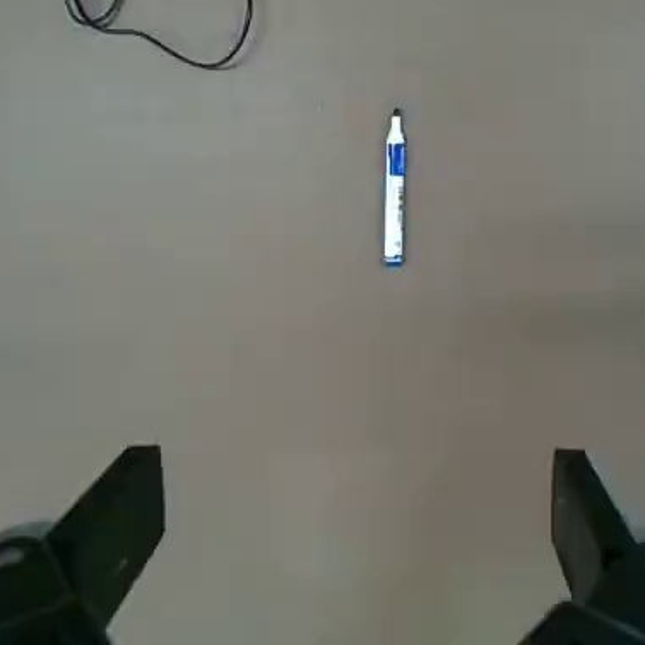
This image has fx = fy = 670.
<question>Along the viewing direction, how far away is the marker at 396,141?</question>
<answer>0.578 meters</answer>
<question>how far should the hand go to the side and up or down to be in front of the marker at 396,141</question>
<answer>Right by 0.001 meters, then up by 0.086 meters</answer>
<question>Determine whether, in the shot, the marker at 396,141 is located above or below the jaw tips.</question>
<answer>Above</answer>
